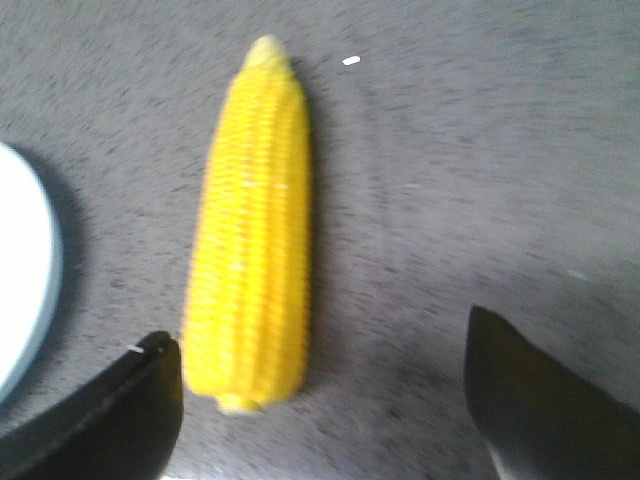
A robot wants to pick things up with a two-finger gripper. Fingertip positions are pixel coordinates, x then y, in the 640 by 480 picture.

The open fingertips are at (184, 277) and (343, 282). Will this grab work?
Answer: Yes

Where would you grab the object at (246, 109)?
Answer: [[201, 203], [332, 196]]

